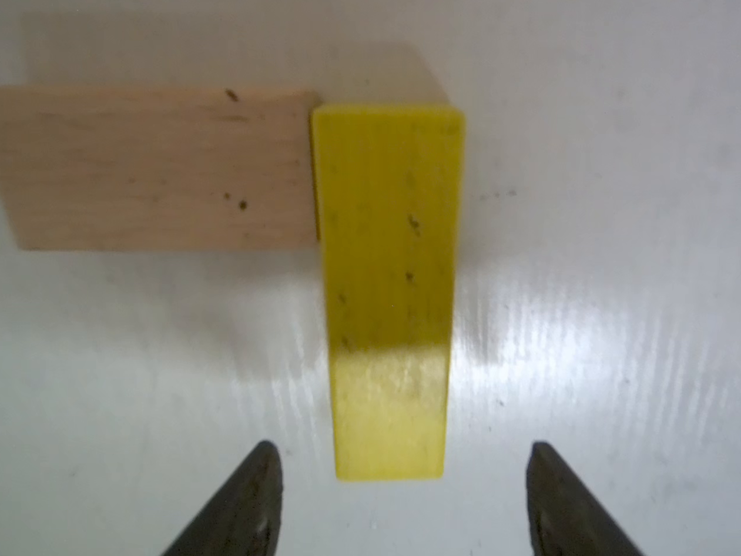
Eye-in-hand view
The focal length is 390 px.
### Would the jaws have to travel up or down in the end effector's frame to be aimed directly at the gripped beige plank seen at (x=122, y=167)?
Up

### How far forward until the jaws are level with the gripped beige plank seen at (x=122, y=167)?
Roughly 1.1 centimetres

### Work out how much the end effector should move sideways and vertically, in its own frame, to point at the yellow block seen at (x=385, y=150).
0.4 centimetres to the left, 6.9 centimetres up

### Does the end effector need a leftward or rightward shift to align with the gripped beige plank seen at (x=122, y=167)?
Left

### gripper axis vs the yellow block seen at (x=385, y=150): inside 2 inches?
No

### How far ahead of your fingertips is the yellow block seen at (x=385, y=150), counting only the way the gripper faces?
Roughly 1.1 centimetres

